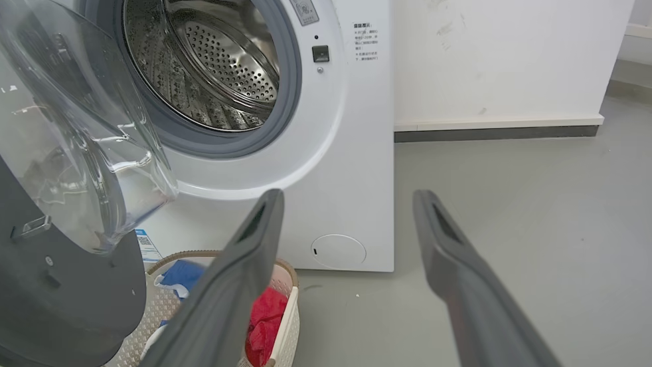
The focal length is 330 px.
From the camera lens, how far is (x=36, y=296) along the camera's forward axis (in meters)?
0.210

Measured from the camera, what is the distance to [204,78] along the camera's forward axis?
879 mm

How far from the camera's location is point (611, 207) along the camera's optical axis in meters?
0.780

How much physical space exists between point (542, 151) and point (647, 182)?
0.277 meters

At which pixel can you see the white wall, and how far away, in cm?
(504, 38), 90.2 cm

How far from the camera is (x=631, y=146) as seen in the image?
3.146ft

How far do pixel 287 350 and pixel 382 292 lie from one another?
256 mm

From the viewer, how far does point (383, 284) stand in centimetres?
70.4

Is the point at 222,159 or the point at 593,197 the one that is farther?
the point at 593,197

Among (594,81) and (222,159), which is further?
(594,81)

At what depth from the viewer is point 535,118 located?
1024mm

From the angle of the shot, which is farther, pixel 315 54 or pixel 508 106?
pixel 508 106

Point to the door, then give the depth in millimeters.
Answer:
(0, 276), 190 millimeters

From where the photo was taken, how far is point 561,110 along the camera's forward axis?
39.33 inches

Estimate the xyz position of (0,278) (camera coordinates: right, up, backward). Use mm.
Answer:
(-188, -55, -190)

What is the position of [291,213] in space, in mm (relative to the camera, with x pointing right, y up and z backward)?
(-65, -54, -616)

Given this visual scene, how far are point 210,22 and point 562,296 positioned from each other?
999mm

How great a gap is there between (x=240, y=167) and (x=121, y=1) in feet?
1.028

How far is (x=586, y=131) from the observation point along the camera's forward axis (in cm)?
102.6
